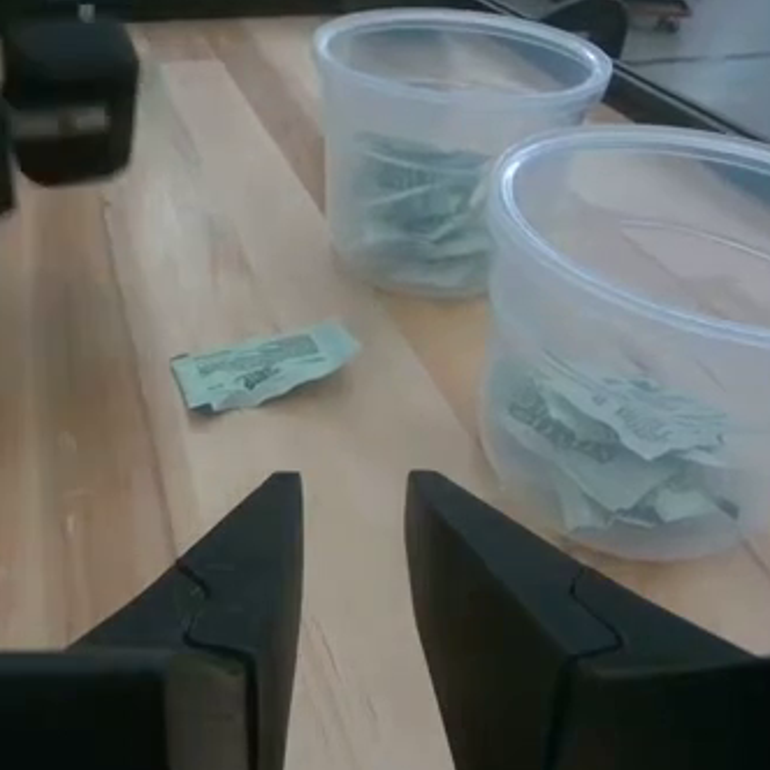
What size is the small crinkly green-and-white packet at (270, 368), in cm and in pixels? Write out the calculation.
Real size ~ 6.5 cm
Opposite edges: (182, 389), (358, 348)
Size in the image = sqrt((358 - 182)**2 + (389 - 348)**2) = 181 px
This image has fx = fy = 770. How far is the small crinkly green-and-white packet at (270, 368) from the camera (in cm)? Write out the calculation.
Distance from the camera = focal length * real size / size in the image = 770 * 6.5 / 181 = 27.7 cm
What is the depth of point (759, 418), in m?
0.158
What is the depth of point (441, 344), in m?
0.284
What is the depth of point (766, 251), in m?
0.217
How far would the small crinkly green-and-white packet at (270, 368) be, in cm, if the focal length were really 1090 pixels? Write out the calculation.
Distance from the camera = focal length * real size / size in the image = 1090 * 6.5 / 181 = 39.1 cm
